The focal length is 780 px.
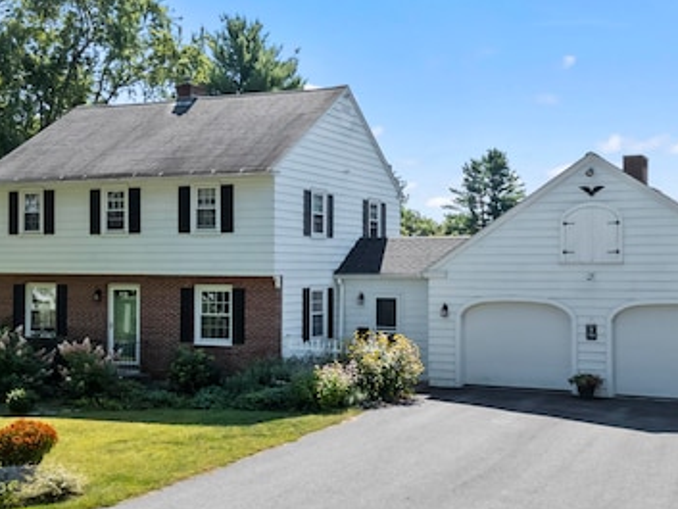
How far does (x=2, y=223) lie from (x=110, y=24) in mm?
15703

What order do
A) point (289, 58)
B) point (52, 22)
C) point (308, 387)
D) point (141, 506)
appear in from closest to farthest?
point (141, 506) → point (308, 387) → point (52, 22) → point (289, 58)

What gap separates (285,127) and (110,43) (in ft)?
60.5

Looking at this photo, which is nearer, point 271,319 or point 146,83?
point 271,319

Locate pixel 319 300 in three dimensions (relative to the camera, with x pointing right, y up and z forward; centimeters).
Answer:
(-54, -136, 2301)

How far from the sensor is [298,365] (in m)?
20.2

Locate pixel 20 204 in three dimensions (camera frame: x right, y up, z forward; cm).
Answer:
(-968, 151, 2454)

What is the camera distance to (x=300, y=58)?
1867 inches

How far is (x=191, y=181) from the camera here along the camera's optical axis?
2192 cm

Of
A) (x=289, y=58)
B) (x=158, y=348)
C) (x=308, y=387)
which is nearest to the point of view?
(x=308, y=387)

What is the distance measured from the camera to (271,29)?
45512 millimetres

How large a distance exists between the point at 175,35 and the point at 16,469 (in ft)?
106

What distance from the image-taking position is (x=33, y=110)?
120 ft

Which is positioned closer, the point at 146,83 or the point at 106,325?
the point at 106,325

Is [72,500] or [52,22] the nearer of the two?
[72,500]

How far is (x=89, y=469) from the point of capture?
12.7 m

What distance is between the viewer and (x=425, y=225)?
60253mm

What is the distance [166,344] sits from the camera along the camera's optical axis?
73.0ft

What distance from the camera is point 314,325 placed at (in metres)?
22.6

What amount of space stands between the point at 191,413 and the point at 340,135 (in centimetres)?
1005

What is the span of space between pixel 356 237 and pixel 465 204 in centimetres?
3842

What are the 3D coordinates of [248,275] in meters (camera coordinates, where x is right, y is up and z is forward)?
(-2.38, -0.57, 21.00)

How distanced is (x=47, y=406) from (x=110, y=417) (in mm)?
2725
